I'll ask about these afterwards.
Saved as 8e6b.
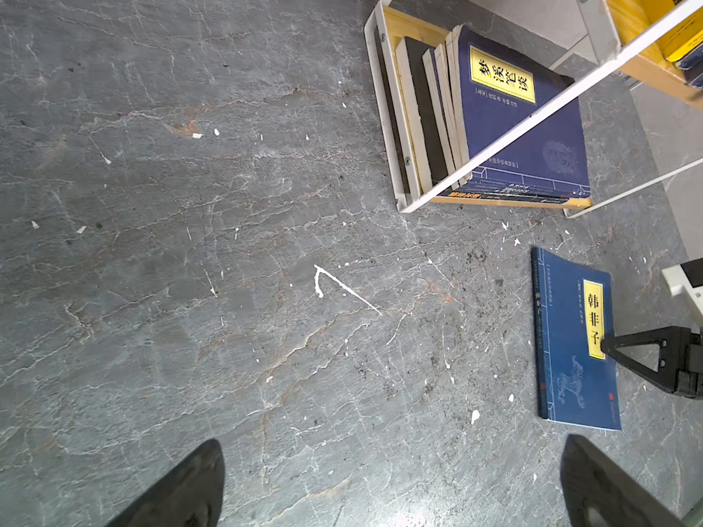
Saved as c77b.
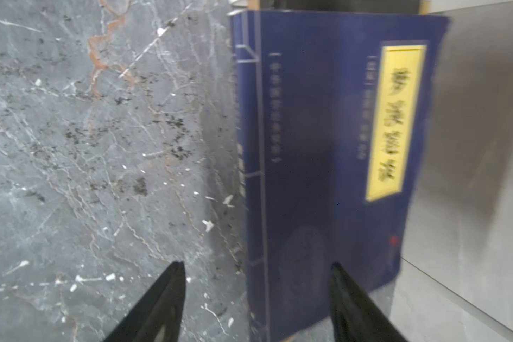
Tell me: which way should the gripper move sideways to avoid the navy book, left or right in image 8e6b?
Left.
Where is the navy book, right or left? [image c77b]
Right.
